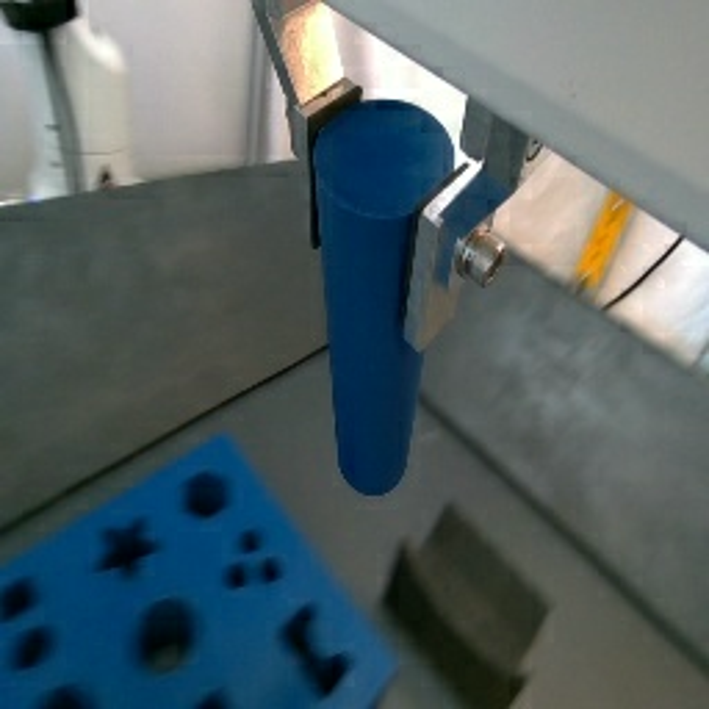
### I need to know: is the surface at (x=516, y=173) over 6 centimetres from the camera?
yes

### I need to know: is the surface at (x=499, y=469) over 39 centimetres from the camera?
yes

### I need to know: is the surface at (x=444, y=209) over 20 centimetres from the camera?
no

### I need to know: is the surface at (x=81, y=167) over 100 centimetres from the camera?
no

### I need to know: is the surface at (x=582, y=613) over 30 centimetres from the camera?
yes

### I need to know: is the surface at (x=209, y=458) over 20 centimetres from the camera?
yes

